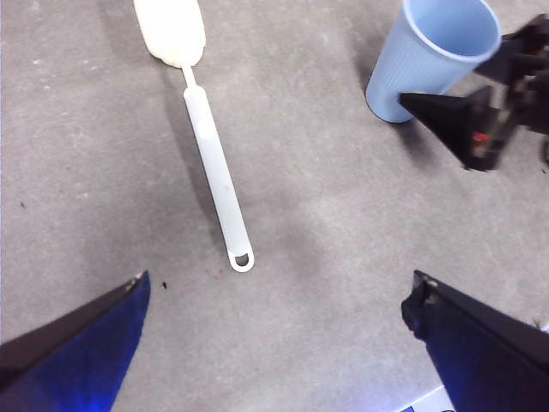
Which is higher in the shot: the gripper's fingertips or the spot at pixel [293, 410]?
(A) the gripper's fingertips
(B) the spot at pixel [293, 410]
(A)
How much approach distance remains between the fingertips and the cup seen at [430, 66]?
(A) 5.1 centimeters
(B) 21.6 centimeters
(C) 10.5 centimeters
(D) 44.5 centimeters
(B)
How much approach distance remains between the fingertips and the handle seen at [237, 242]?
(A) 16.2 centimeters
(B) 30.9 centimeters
(A)
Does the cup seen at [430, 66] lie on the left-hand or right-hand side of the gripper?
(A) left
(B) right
(B)
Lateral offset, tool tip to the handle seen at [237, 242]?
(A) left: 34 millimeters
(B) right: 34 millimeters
(A)
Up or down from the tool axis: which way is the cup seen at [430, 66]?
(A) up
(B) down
(A)
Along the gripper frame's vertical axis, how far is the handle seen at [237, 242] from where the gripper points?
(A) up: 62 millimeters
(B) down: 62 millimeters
(B)
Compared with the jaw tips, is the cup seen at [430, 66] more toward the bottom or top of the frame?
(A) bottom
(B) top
(B)
